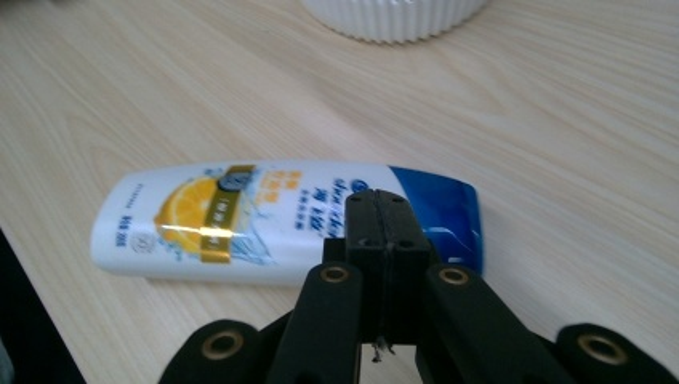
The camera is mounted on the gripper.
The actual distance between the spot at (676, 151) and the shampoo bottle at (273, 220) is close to 7.4 inches.
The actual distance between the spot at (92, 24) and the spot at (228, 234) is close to 10.6 inches.
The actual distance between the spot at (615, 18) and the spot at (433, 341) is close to 9.3 inches.
